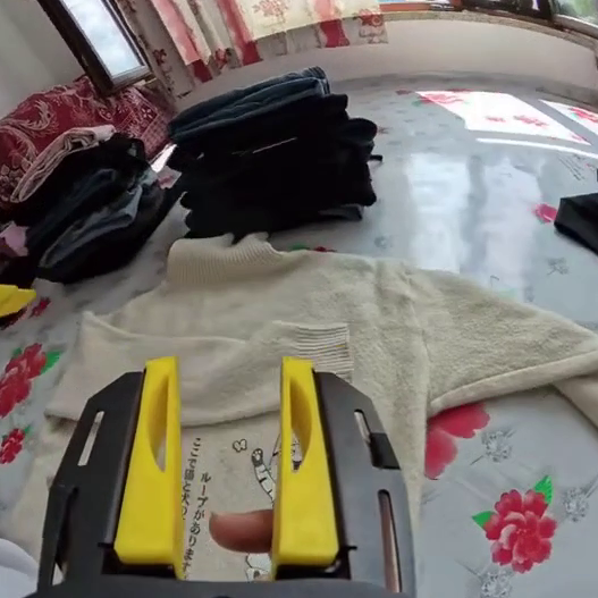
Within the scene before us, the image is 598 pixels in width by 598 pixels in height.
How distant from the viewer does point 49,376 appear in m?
0.596

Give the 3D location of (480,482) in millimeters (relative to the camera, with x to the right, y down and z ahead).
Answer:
(228, 194, 314)

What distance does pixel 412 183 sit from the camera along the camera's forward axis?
32.78 inches

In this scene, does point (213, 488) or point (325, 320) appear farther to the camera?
point (325, 320)

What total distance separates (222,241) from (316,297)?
258 mm

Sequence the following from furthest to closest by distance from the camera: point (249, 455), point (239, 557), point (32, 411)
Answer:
point (32, 411) → point (249, 455) → point (239, 557)

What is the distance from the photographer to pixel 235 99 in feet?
2.300

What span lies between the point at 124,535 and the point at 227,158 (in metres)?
0.750

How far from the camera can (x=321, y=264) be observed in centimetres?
62.2

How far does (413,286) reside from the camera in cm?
53.5

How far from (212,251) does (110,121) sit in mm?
1485

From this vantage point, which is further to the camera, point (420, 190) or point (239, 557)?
point (420, 190)

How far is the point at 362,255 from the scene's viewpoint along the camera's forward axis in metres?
0.652

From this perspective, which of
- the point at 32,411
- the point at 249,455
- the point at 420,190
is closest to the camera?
the point at 249,455

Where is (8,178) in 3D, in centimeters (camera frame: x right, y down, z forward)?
(-117.4, -60.9, 95.5)

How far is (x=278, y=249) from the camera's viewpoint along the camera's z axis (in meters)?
0.729

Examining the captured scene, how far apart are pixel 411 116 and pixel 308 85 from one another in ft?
2.685

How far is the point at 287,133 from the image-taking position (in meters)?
0.676

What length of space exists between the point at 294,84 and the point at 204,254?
44.4cm

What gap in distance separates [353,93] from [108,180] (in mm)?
1566

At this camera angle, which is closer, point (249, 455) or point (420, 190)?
point (249, 455)

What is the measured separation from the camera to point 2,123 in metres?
0.968

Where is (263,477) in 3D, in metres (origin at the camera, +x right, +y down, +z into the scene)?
(-0.035, 0.218, 0.353)
